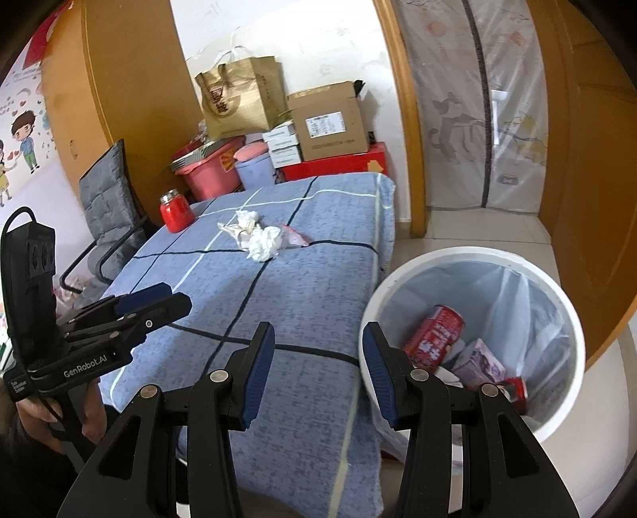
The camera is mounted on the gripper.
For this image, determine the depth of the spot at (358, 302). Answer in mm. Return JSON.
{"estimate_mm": 253}
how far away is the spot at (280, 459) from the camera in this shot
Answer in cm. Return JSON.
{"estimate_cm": 15}
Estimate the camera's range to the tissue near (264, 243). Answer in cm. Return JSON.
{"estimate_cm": 33}
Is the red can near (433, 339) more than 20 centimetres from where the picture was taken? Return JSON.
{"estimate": true}
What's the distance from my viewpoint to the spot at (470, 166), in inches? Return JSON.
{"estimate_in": 41}
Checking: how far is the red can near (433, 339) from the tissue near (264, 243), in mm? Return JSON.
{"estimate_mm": 246}
